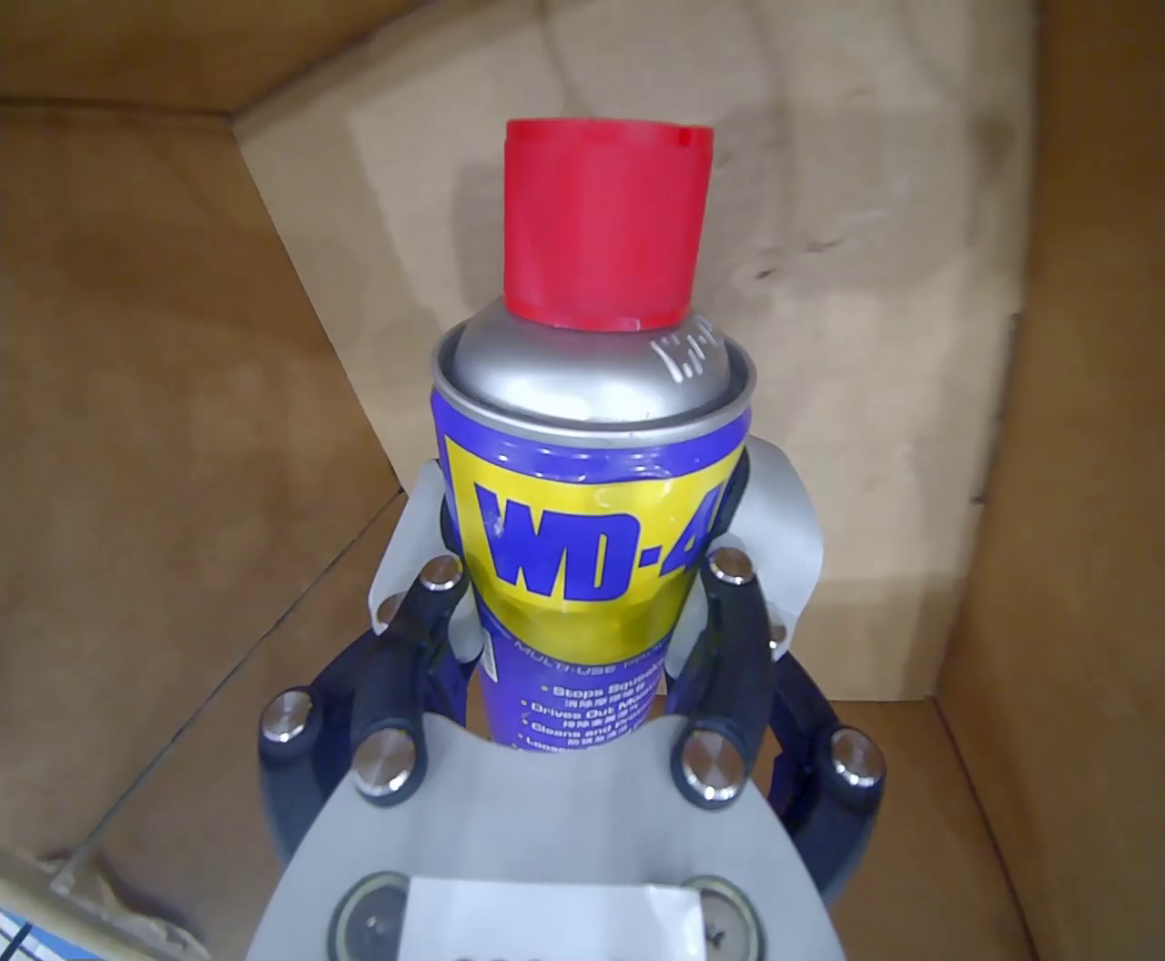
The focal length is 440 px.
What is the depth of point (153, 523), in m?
0.10
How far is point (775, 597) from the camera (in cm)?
8.5
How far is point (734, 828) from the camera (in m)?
0.05
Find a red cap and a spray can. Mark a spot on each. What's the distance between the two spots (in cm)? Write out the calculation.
Red cap: at (604, 201), depth ≈ 6.0 cm
Spray can: at (592, 409), depth ≈ 6.7 cm
Gap in the image plane ≈ 2.9 cm
Depth gap = 6.7 − 6.0 = 0.7 cm
Total distance = √(gap in the image plane² + depth gap²) = √(2.9² + 0.7²) = 3.0 cm
